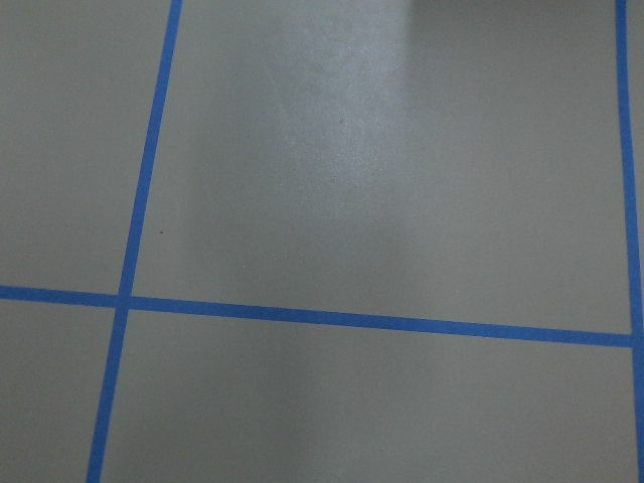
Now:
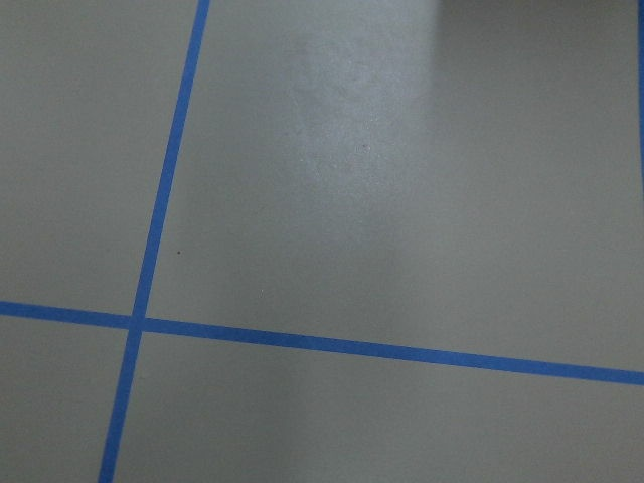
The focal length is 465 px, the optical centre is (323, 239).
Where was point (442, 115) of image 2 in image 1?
[418, 88]
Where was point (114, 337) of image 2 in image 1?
[99, 315]
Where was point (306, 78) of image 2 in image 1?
[282, 57]
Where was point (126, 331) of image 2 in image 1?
[112, 309]
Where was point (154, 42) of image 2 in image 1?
[131, 28]
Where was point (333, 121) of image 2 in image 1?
[310, 98]
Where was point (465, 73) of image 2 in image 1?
[440, 46]
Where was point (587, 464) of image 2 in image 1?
[569, 425]
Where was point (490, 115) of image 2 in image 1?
[466, 86]
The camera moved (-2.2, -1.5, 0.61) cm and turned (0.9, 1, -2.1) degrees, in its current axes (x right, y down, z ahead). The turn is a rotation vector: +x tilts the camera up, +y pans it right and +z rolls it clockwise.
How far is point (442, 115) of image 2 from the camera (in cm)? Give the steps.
In image 1: (418, 88)
Lens distortion: small
Corrected for the turn = (418, 88) rotated by (-0.9, -1, 2.1) degrees = (414, 100)
Shift in x = 414 - 442 = -28 px
Pixels from centre = 414 - 323 = 91 px
Depth = (focal length * move right - pixels from centre * move ahead) / shift = (465 * (-2.2) - 91 * 0.61) / (-28) = (-1023 - 55.51) / (-28) = -1078.51 / (-28) = 38.5 cm
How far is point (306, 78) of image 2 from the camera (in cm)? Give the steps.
In image 1: (282, 57)
Lens distortion: small
Corrected for the turn = (282, 57) rotated by (-0.9, -1, 2.1) degrees = (281, 64)
Shift in x = 281 - 306 = -25 px
Pixels from centre = 281 - 323 = -42 px
Depth = (focal length * move right - pixels from centre * move ahead) / shift = (465 * (-2.2) - (-42) * 0.61) / (-25) = (-1023 - (-25.62)) / (-25) = -997.38 / (-25) = 39.9 cm
